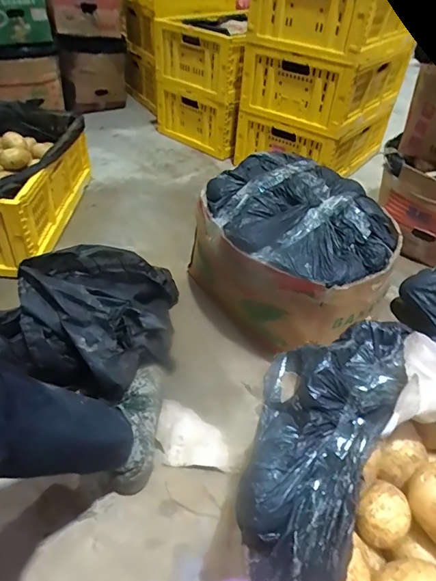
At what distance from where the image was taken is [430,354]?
1.542 ft

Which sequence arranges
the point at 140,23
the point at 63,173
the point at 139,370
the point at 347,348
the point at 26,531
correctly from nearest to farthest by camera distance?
1. the point at 347,348
2. the point at 26,531
3. the point at 139,370
4. the point at 63,173
5. the point at 140,23

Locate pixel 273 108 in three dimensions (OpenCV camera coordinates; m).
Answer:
(0.197, -0.645, 1.471)

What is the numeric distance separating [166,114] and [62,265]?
3.574ft

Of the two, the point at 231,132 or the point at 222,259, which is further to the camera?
the point at 231,132

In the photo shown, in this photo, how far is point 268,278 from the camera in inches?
31.30

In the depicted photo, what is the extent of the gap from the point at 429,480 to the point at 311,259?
17.06 inches

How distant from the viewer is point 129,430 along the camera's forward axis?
0.647 m

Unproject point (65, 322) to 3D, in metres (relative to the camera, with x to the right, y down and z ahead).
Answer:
(-0.279, 0.059, 0.758)

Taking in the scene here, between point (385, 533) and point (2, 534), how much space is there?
1.872 feet

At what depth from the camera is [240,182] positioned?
915mm

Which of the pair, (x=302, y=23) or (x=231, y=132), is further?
(x=231, y=132)

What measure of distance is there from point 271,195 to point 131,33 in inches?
58.83

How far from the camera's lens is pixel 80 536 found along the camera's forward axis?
25.72 inches

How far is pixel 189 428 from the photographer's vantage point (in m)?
0.783

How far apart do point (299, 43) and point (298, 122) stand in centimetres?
23.5

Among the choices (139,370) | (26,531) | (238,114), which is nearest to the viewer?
(26,531)

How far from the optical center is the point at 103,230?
1332mm

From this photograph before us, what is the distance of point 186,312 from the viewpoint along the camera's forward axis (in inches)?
40.51

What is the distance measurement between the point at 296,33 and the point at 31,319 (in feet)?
3.847

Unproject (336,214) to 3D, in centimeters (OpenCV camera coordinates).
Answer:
(24.1, -15.3, 84.4)

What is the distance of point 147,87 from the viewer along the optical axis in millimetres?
1959

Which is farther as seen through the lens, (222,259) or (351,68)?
(351,68)
